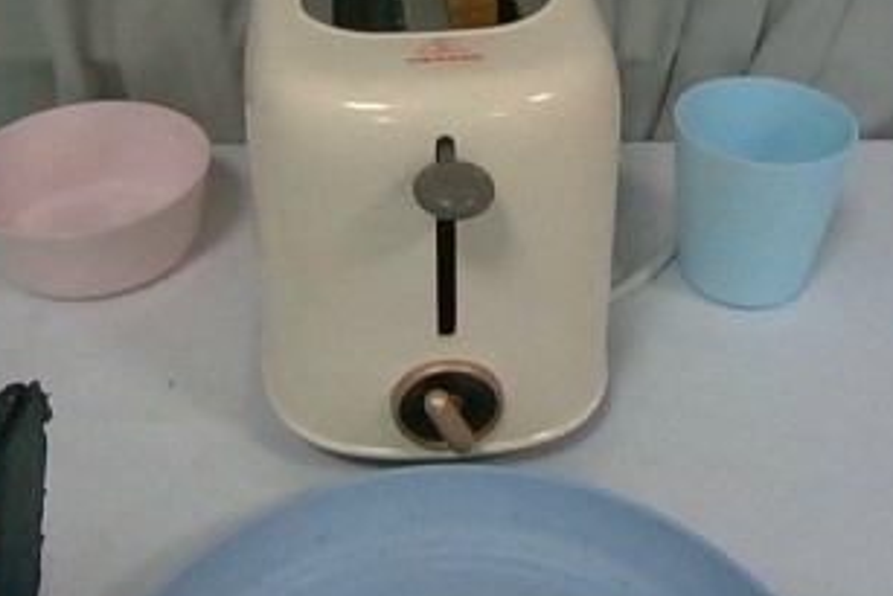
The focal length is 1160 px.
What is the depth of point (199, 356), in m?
0.477
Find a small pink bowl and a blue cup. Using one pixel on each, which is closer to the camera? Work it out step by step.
Small pink bowl: pixel (82, 196), depth ≈ 57.2 cm
Blue cup: pixel (757, 263), depth ≈ 48.0 cm
Compare the depths: 48.0 < 57.2
Answer: blue cup
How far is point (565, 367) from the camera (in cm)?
40.1
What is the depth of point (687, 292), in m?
0.507
